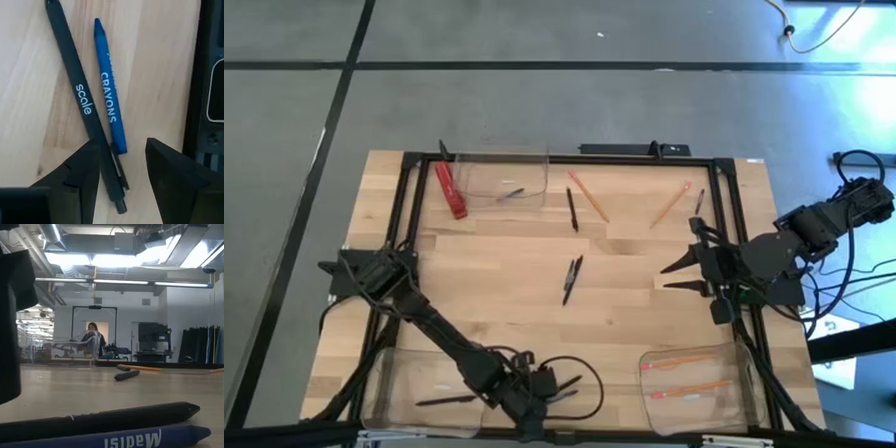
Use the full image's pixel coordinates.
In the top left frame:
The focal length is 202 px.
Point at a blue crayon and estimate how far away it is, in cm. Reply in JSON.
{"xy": [111, 102], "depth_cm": 12.5}
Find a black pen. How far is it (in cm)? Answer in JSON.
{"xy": [83, 106], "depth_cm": 12.0}
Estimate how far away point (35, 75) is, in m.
0.121
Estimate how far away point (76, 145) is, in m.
0.124
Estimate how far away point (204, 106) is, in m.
0.137
